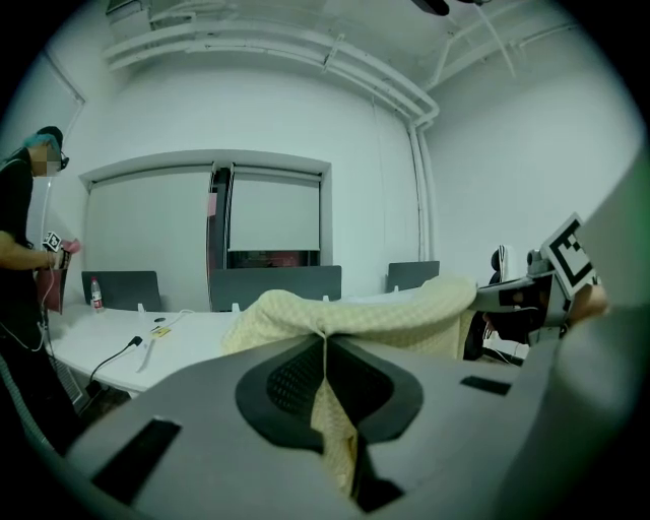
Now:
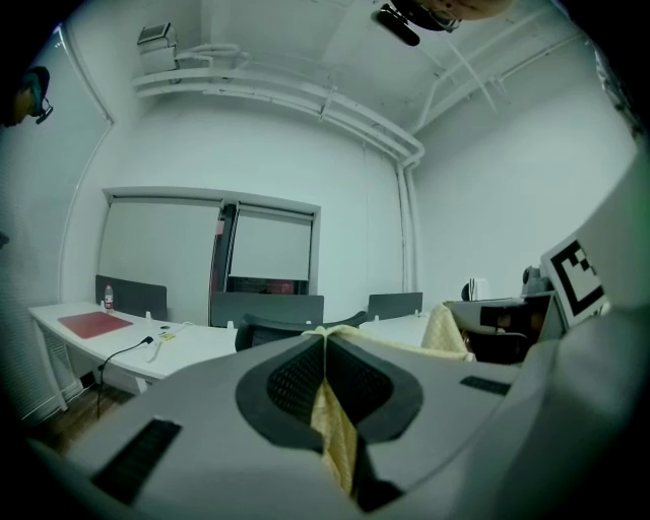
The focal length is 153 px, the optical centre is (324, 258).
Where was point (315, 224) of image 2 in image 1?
[324, 185]
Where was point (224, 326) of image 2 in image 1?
[229, 310]
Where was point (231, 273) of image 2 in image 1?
[230, 247]
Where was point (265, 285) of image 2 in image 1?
[270, 260]
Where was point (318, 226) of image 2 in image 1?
[329, 187]
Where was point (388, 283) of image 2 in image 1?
[405, 251]
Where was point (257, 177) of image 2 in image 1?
[253, 132]
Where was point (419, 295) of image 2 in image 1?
[436, 264]
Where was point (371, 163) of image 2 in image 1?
[381, 119]
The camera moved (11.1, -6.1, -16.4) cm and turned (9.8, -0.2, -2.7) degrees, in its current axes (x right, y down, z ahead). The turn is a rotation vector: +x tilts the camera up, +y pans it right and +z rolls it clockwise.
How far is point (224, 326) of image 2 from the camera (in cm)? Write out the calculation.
Match in image 1: (229, 310)
Lens distortion: too large to triangulate
Estimated depth ≈ 87.7 cm
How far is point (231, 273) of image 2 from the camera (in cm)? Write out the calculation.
Match in image 1: (230, 247)
Lens distortion: too large to triangulate
Estimated depth ≈ 113.9 cm
